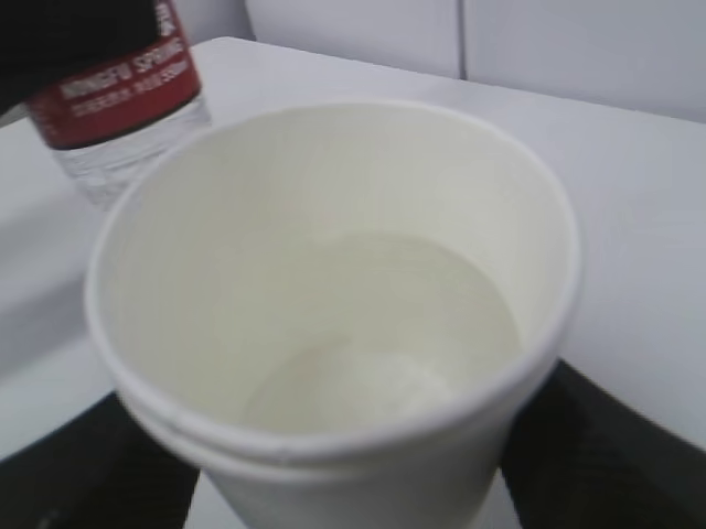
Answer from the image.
Does the point at (587, 52) or the point at (20, 201) sit farther from the camera?
the point at (20, 201)
100 cm — is the point at (254, 98) closer than that to the camera?
yes
Estimate, in the real 3D scene, the distance from the point at (472, 83) to the point at (20, 201).
37.8 cm
Which has the larger distance to the camera, the point at (496, 72) or the point at (35, 147)?
the point at (35, 147)
Please tell me whether the point at (674, 385) or the point at (472, 83) is farther from the camera.
the point at (472, 83)
What's the straight distance from the point at (587, 52) over to the point at (674, 385)?
23.4 cm
